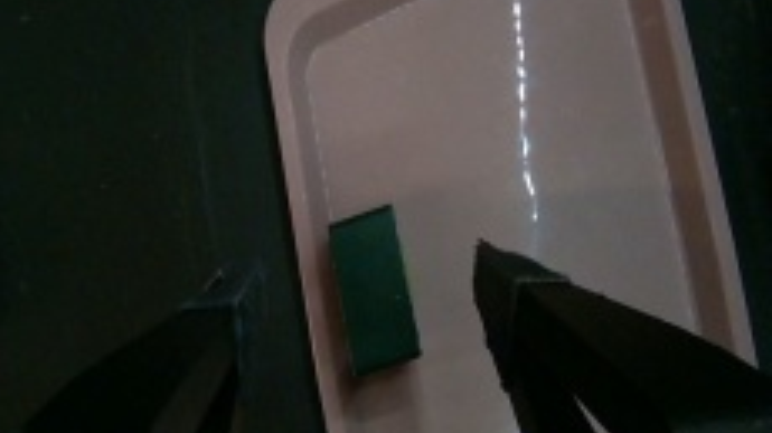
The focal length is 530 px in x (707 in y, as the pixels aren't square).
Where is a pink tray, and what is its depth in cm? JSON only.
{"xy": [518, 72], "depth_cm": 19.7}
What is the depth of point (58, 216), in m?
0.192
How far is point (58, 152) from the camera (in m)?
0.194
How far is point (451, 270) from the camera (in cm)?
19.3
